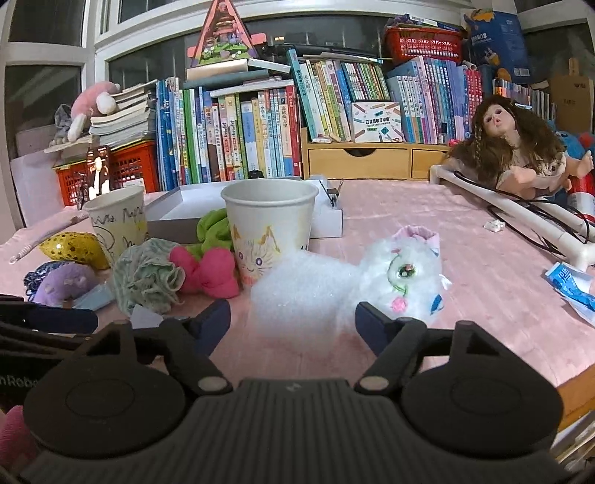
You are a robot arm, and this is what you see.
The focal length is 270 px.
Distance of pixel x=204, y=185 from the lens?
About 0.545 m
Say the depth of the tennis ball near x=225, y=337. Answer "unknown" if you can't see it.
unknown
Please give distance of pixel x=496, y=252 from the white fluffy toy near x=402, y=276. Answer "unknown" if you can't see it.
About 0.200 m
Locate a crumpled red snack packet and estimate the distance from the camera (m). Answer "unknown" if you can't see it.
unknown
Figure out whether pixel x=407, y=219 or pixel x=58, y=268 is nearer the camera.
Pixel x=58, y=268
